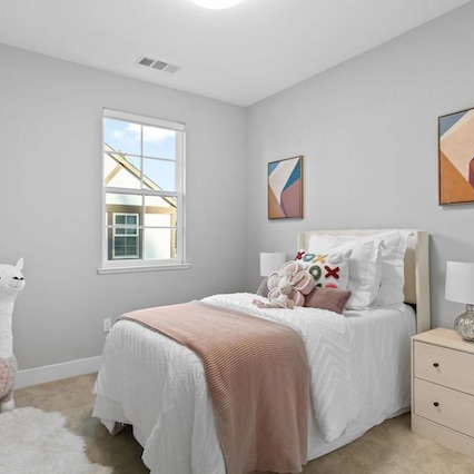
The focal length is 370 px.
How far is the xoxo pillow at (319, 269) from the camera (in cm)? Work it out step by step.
Endpoints: (295, 260), (349, 260)
True size ~ 36.1 cm
Apparent size = 349 - 295 = 54 px
Distance = focal length * true size / apparent size = 370 * 36.1 / 54 = 247.4 cm
